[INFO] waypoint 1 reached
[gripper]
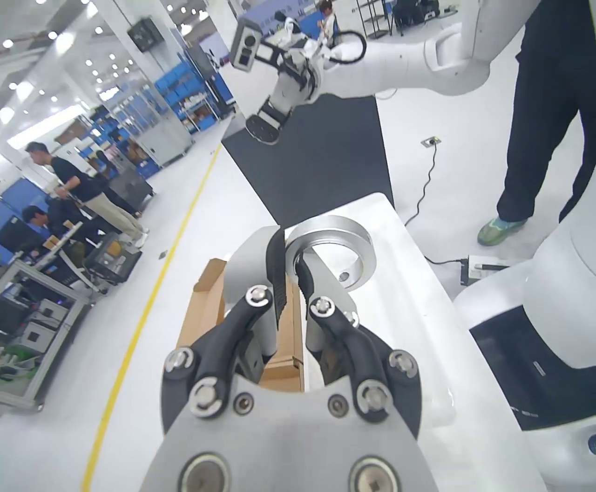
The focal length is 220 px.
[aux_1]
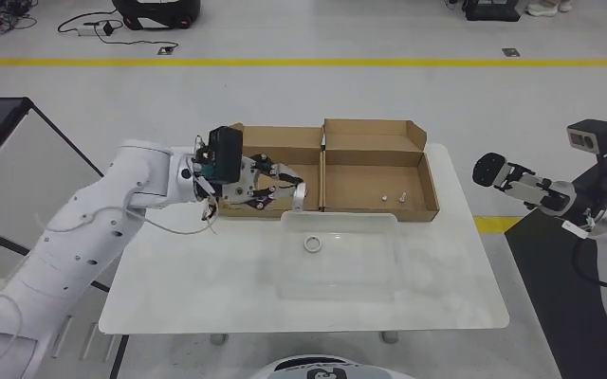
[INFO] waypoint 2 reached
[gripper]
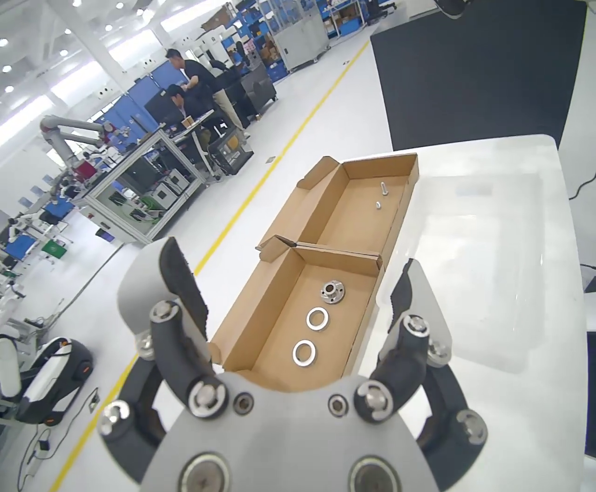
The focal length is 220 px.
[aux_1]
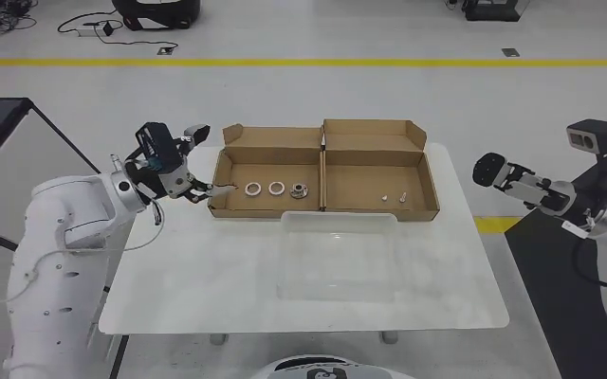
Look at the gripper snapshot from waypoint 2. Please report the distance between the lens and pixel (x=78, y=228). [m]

Estimated at 6.03 metres.

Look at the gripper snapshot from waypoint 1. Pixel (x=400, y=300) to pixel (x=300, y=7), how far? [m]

They're about 6.11 metres apart.

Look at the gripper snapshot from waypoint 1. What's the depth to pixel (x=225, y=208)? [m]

Depth: 2.70 metres.

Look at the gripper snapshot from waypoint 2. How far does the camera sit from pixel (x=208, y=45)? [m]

3.76 metres.

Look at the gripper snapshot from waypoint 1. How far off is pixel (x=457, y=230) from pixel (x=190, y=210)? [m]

Around 3.05 metres.

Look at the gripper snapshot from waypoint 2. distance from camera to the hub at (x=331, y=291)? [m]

It's roughly 0.48 metres from the lens.

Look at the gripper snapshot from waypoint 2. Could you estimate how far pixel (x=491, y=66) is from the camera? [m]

Somewhere near 0.79 metres.

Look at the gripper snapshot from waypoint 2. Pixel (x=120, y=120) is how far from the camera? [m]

Its depth is about 5.22 metres.

